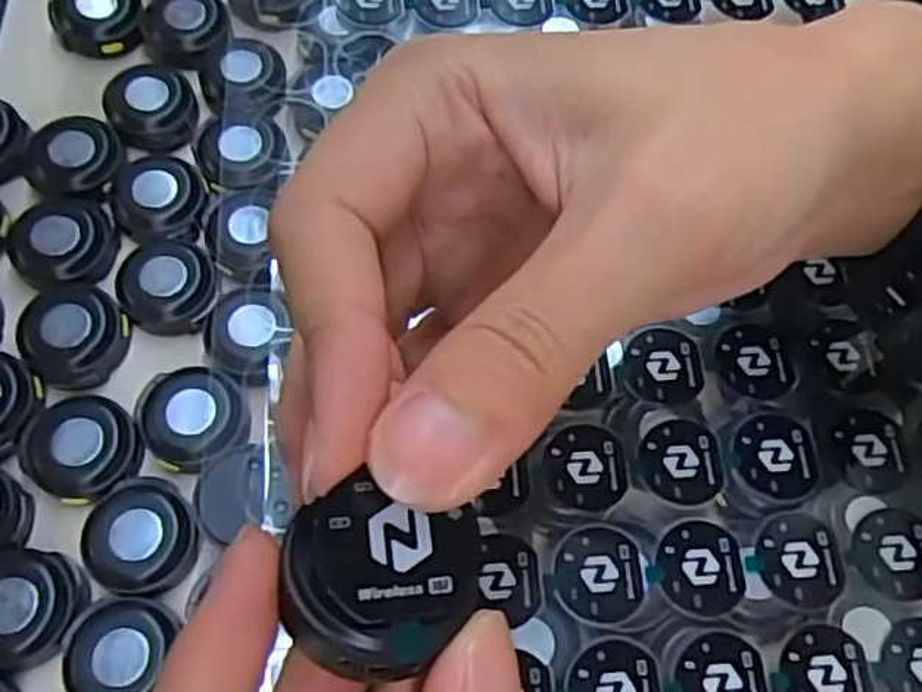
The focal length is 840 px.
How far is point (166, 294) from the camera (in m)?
0.252
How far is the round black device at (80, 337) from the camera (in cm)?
24.8
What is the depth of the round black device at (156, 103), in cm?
28.3
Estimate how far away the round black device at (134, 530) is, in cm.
22.6
